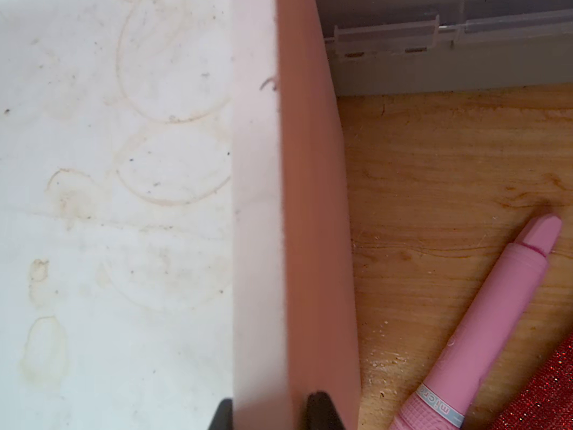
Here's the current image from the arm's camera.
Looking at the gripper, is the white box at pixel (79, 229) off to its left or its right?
Left, I think.

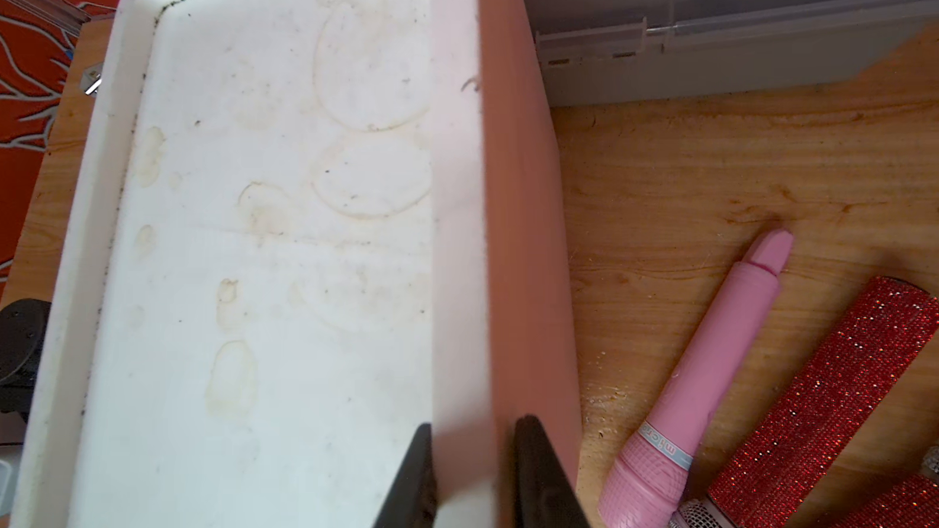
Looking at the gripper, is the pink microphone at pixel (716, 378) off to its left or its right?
Right, I think.

